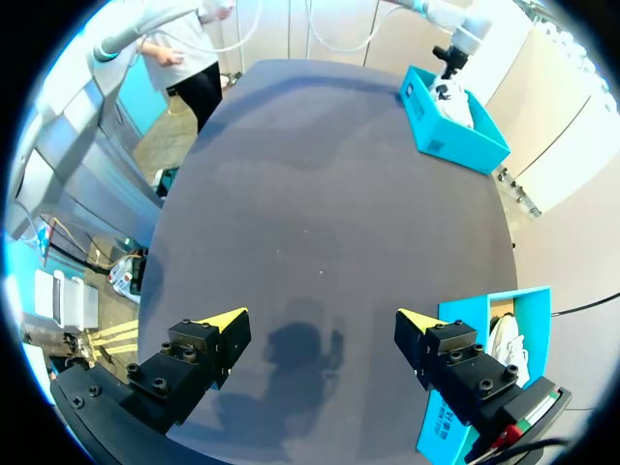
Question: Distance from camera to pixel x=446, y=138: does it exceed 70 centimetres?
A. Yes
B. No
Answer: B

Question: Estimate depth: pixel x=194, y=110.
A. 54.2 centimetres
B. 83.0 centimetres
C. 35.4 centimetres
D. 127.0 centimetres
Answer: B

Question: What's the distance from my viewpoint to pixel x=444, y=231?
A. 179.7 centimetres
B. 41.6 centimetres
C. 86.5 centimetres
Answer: B

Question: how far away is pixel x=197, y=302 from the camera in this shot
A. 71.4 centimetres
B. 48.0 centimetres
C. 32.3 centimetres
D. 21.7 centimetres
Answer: C

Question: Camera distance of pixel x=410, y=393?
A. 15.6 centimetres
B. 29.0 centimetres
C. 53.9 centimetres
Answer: B

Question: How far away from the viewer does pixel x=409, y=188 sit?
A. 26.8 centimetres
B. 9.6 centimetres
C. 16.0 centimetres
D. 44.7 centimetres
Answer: D

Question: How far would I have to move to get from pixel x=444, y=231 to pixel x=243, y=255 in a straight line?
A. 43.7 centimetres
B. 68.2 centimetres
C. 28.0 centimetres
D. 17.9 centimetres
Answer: A

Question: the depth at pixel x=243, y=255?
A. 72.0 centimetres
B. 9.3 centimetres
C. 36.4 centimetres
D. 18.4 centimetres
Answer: C

